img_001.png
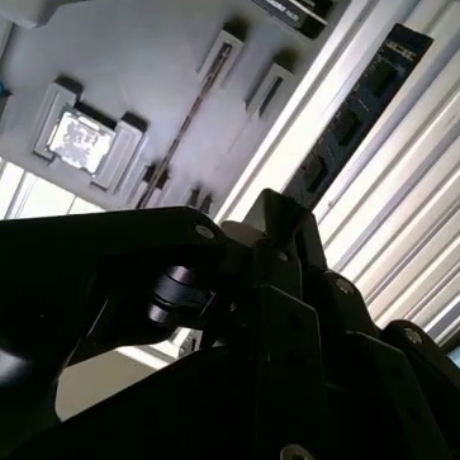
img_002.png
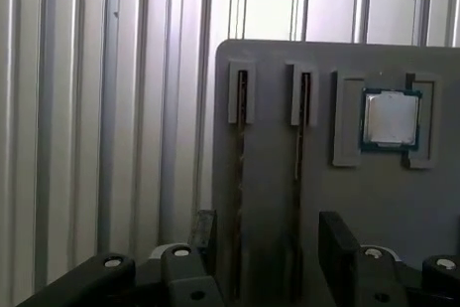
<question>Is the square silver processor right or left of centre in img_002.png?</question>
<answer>Right.</answer>
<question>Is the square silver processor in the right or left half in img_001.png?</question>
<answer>Left.</answer>
